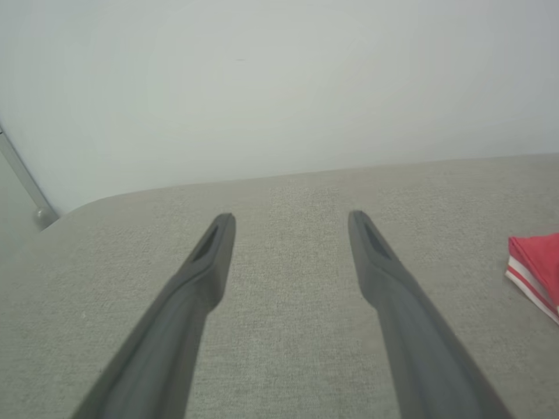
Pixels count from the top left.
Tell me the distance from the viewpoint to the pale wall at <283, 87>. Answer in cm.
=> 54.8 cm
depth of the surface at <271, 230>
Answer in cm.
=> 31.8 cm
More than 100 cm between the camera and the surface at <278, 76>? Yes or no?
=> no
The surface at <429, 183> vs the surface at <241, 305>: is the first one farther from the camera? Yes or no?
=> yes
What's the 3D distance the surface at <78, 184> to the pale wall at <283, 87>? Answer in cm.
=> 56.4 cm
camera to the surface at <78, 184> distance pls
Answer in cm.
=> 73.6 cm
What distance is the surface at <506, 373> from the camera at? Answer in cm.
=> 16.2 cm
